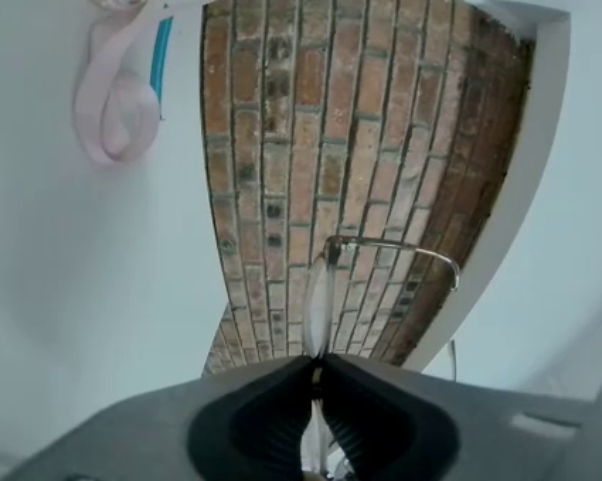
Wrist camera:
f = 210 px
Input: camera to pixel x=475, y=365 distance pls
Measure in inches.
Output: Approximately 24.0 in.
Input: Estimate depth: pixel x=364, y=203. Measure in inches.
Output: Looks like 18.7 in.
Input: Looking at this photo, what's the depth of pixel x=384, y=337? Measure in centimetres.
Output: It's roughly 76.2 cm from the lens.
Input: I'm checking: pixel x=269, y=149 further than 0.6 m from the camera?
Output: No.
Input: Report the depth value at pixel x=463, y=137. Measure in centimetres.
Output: 38.6 cm, roughly.
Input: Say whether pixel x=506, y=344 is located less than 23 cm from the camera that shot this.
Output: No.
